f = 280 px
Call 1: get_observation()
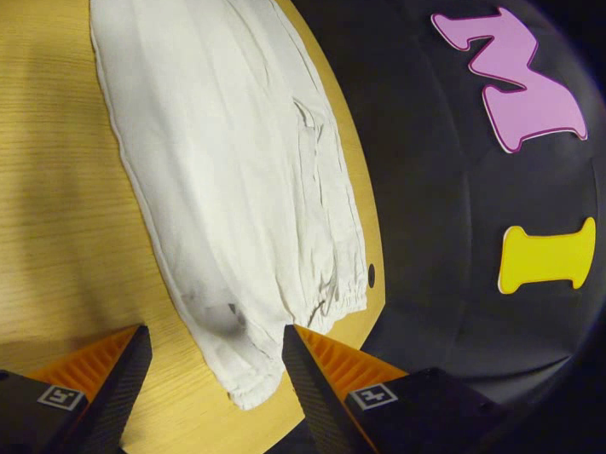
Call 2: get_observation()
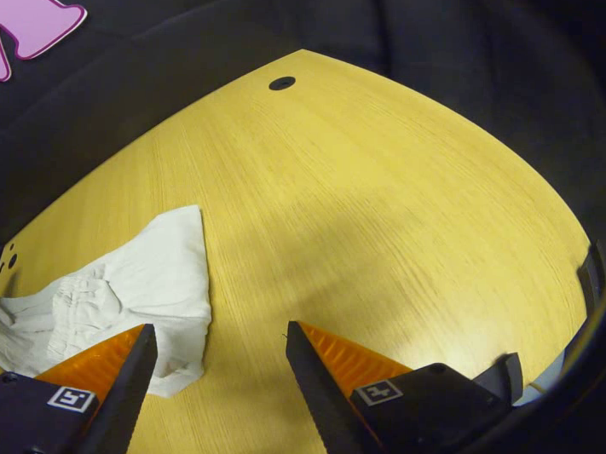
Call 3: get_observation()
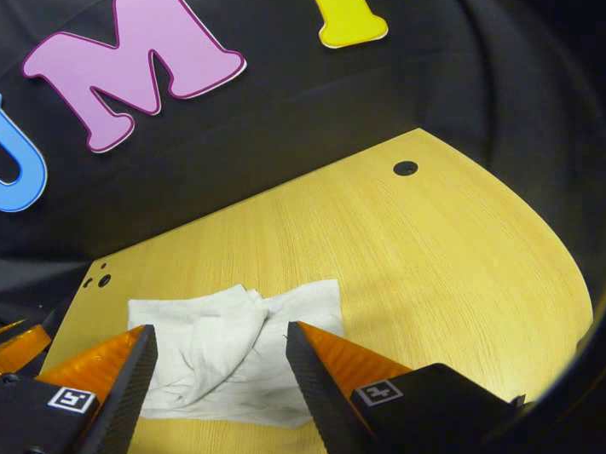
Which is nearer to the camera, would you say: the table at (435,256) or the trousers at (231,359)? That would be the trousers.
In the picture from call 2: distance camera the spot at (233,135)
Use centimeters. The spot at (233,135) sits about 43.2 centimetres away.
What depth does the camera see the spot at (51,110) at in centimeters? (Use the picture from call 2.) Around 33.1 centimetres.
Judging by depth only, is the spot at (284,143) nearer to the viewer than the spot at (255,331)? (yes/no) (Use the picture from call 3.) No.
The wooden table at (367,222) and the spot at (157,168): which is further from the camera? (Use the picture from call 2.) My answer is the spot at (157,168).
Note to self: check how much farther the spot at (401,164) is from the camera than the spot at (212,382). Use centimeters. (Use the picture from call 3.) By about 28.6 centimetres.
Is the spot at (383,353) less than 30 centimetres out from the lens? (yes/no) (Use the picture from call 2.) Yes.
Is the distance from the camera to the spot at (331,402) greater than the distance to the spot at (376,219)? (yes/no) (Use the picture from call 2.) No.
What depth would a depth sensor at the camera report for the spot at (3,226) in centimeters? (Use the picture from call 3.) Roughly 41.8 centimetres.
